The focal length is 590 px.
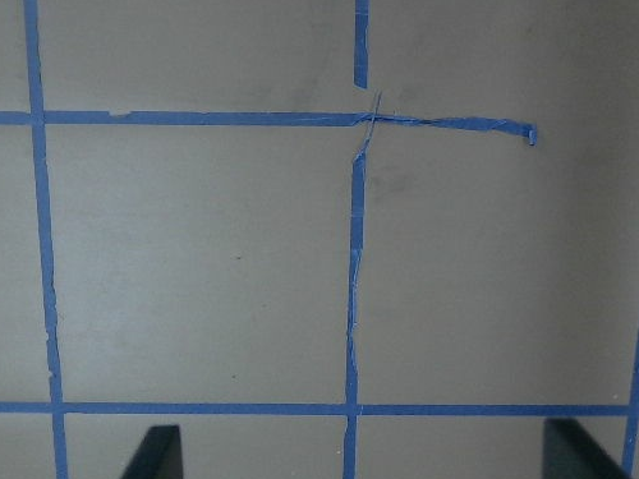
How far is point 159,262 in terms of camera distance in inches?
18.49

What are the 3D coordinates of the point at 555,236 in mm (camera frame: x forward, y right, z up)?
(471, 186, 2)

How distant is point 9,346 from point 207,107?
25.4 centimetres

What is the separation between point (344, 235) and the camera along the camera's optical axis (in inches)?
18.42

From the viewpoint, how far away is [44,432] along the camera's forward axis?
0.50 metres

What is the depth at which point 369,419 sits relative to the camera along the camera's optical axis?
0.50 metres

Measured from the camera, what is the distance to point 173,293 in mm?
475

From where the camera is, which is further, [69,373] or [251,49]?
[69,373]

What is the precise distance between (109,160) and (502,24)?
31.3 centimetres

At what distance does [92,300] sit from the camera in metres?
0.47

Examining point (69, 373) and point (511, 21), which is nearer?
point (511, 21)

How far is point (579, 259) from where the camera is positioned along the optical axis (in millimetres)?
476

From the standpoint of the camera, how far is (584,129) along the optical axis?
0.45 meters

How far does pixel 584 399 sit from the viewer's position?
0.50 meters

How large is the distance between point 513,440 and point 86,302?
0.37 metres

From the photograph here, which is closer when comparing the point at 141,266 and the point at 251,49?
the point at 251,49

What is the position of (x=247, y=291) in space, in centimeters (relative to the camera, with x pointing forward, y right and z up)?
(47.6, -5.8, -4.2)

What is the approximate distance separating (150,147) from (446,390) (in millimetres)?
310

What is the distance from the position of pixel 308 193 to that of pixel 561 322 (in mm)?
232

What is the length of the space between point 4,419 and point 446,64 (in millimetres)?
459

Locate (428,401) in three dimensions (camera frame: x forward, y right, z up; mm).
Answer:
(501, 91, -135)
